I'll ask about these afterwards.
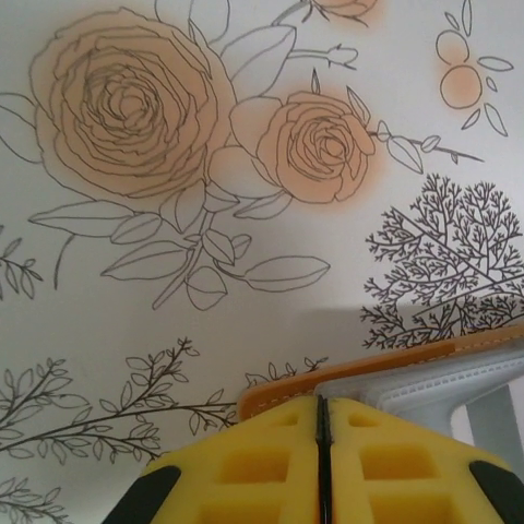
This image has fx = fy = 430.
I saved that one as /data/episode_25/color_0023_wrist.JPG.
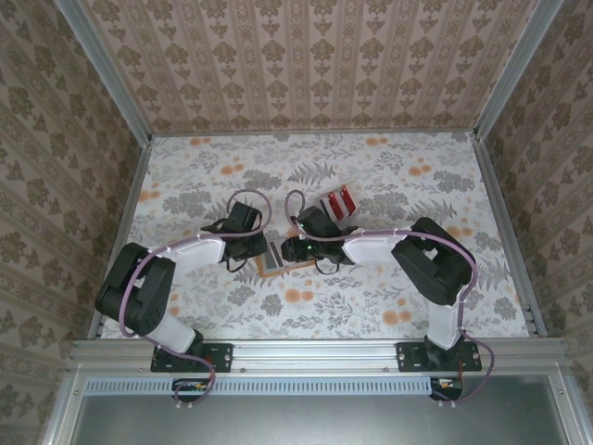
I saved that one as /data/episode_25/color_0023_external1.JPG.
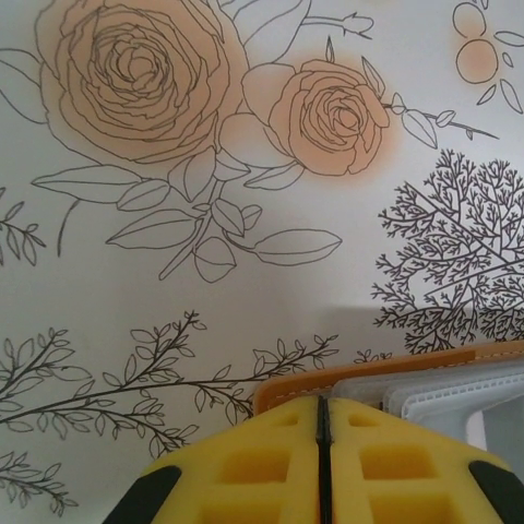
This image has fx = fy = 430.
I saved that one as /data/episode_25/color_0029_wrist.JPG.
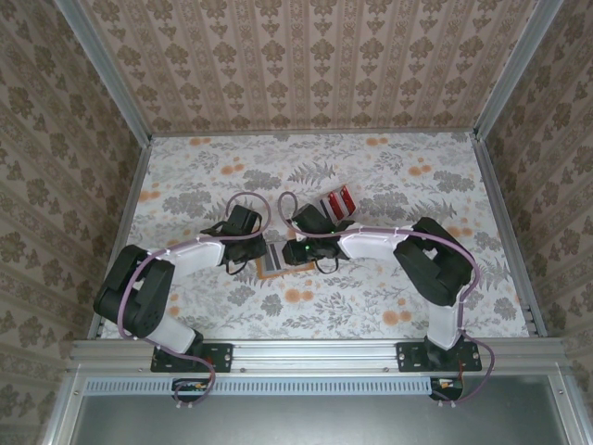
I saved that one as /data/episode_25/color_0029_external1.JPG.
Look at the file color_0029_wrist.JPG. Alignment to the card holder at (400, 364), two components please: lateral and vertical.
Right: 0.019 m and up: 0.002 m
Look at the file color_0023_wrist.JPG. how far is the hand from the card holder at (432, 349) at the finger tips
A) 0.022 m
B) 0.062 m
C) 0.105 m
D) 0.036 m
D)
